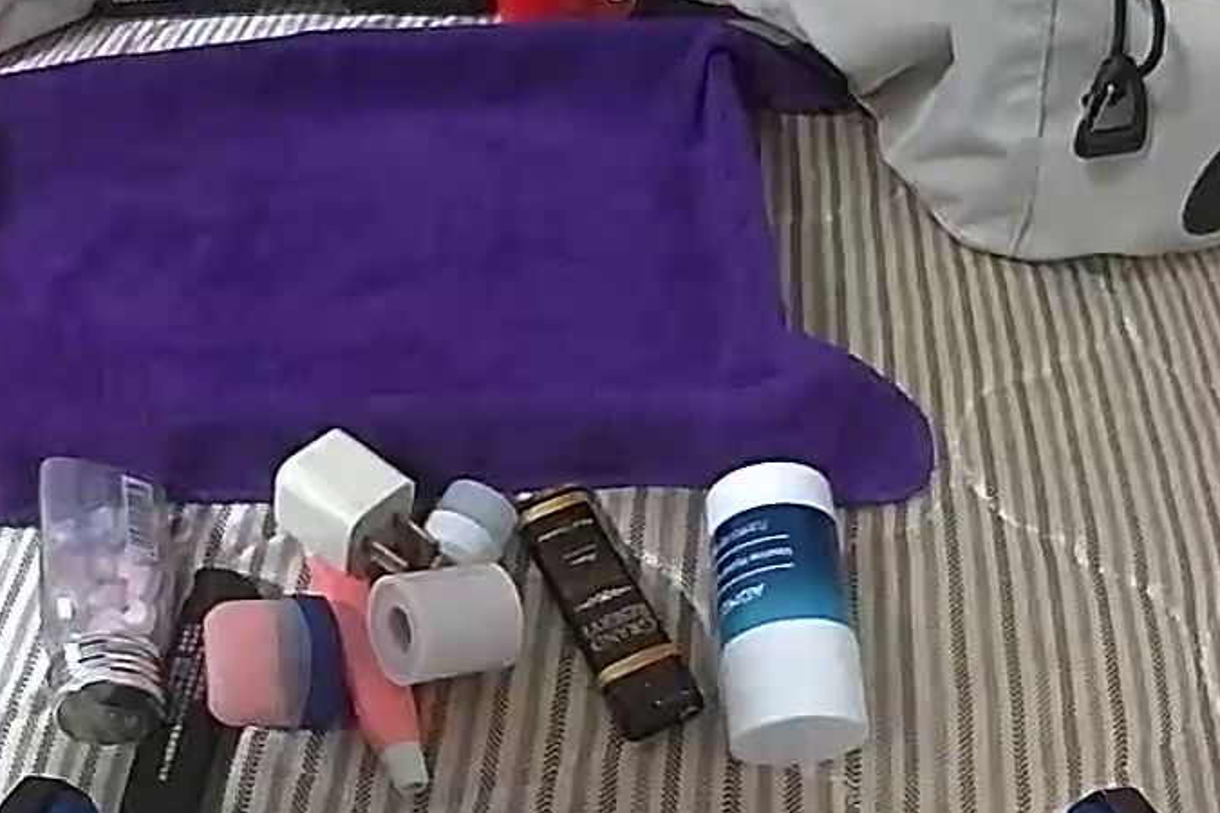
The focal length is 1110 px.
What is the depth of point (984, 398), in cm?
36.1
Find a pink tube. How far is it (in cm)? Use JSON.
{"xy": [382, 705], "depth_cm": 28.2}
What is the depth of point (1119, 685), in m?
0.293
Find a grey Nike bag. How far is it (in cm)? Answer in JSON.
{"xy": [1125, 4], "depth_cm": 31.1}
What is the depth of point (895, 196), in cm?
42.6
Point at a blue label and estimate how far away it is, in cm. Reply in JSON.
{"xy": [774, 557], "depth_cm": 28.2}
